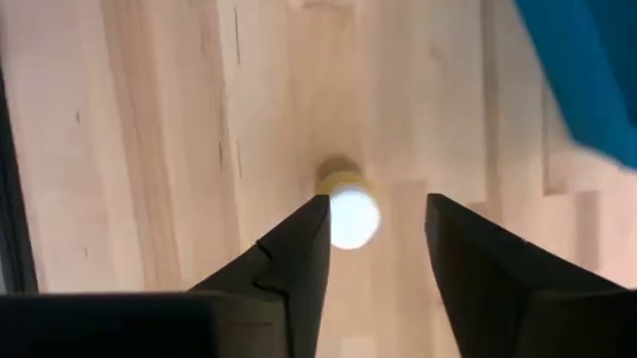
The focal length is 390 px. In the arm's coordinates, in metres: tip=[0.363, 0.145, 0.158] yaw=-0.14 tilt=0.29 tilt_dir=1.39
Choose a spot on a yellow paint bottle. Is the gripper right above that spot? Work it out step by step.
Yellow paint bottle: pixel (351, 213)
Going straight down, the gripper lands at: (361, 159)
Gap right in the picture ≈ -0.009 m
Gap up in the picture ≈ -0.014 m
Picture right, in the arm's axes = (cos(yaw), sin(yaw)) = (cos(-0.14), sin(-0.14)) = (0.990, -0.140)
Picture up, in the arm's axes = (-sin(yaw), cos(yaw)) = (0.140, 0.990)
Move = gap right × picture right + gap up × picture up = -0.009 × (0.990, -0.140) + (-0.014) × (0.140, 0.990) = (-0.011, -0.013) m
Target = tip + move = (0.363, 0.145) + (-0.011, -0.013) = (0.352, 0.132) m
Distance to move = √((-0.011)² + (-0.013)²) = 0.017 m
Lined up (within 0.02 m)? 0.017 < 0.02, so yes
